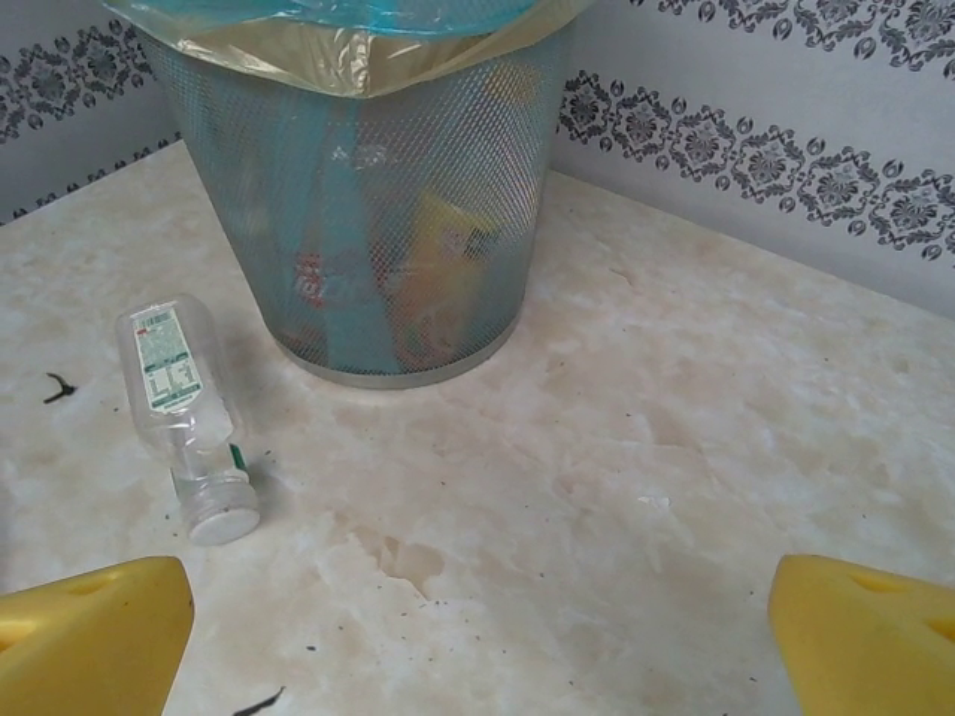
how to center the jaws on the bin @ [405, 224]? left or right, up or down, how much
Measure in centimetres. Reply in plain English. 3.8 cm left and 0.4 cm up in the end effector's frame.
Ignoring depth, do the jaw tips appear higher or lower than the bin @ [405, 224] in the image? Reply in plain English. The jaw tips are lower in the image.
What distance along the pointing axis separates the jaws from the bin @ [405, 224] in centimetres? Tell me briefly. 24.4 cm more.
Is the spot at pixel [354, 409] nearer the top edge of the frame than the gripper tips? Yes.
